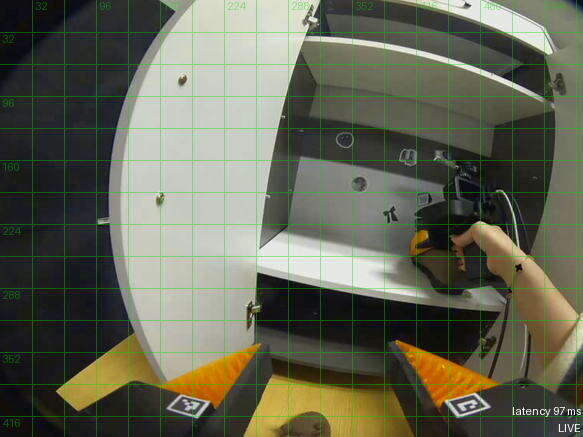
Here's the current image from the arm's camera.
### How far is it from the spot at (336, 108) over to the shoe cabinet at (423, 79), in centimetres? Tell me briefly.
I get 24.4 centimetres.

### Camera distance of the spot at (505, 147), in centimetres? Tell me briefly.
Roughly 41.1 centimetres.

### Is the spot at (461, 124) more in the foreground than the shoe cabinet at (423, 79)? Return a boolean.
False

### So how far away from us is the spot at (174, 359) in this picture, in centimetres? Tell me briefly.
Somewhere near 19.1 centimetres.

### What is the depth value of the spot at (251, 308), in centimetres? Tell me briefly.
About 40.5 centimetres from the camera.

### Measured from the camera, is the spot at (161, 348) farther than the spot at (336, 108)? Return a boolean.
False

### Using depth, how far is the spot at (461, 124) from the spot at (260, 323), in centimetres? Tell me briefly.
Around 74.4 centimetres, point to point.

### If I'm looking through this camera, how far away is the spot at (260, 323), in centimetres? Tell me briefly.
The depth is 50.4 centimetres.

